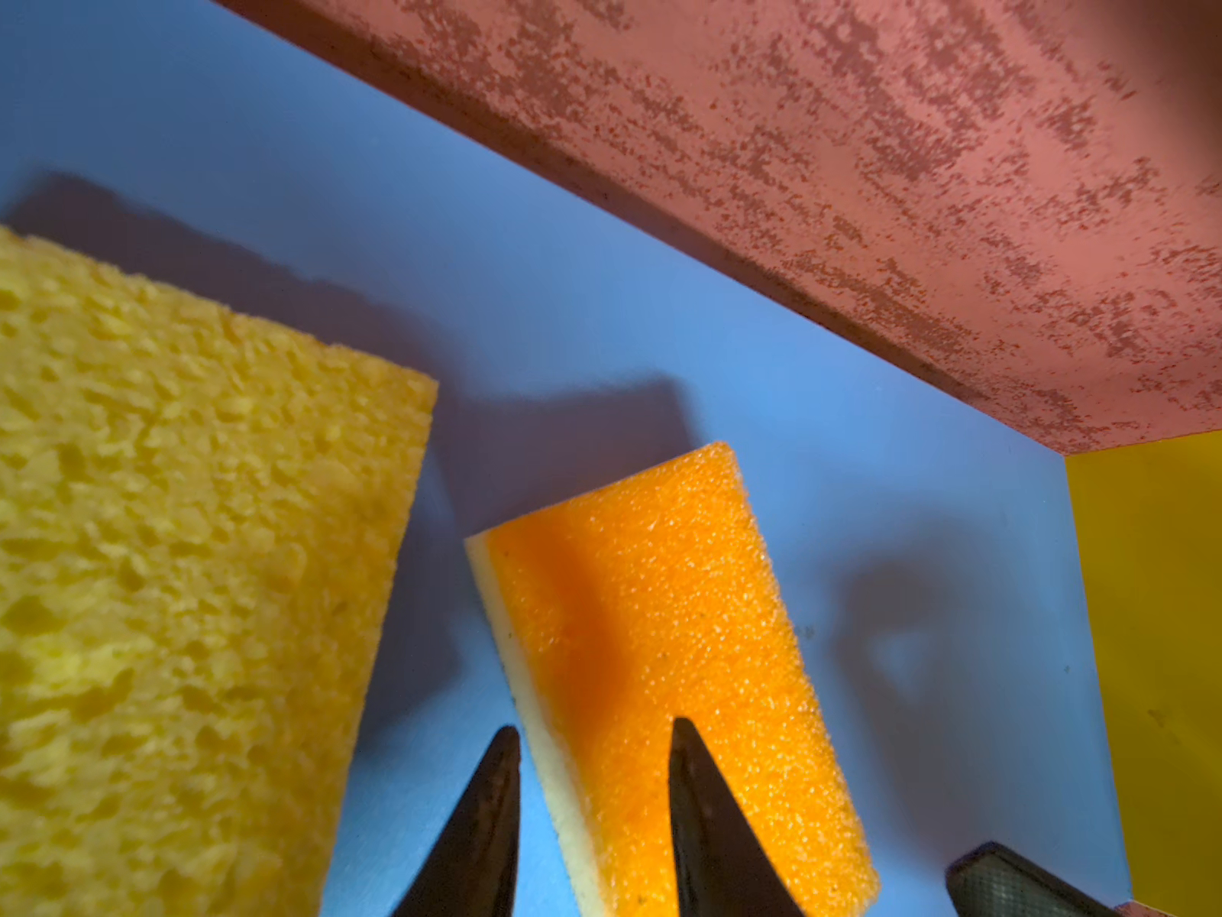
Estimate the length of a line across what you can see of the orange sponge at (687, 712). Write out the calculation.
Physical span ≈ 6.5 cm
Edge pixels: (537, 765), (804, 672)
Span in the image = √((804 − 537)² + (765 − 672)²) = 283 px
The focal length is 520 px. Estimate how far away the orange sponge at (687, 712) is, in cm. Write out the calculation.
Depth = focal length × physical span ÷ span in the image = 520 × 6.5 ÷ 283 = 11.9 cm
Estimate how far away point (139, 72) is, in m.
0.102
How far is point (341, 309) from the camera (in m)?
0.113
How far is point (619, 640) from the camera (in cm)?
10.7
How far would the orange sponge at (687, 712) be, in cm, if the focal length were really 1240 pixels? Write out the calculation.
Depth = focal length × physical span ÷ span in the image = 1240 × 6.5 ÷ 283 = 28.5 cm
